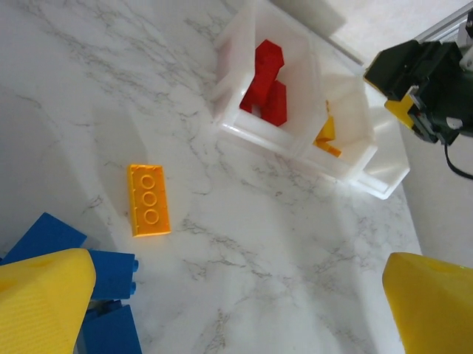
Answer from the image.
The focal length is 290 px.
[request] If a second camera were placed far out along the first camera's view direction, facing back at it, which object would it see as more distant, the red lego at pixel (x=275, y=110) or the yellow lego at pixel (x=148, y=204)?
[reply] The yellow lego.
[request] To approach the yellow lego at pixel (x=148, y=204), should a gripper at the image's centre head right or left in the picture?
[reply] Left.
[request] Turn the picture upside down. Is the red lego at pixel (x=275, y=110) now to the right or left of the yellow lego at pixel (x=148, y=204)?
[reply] Left.
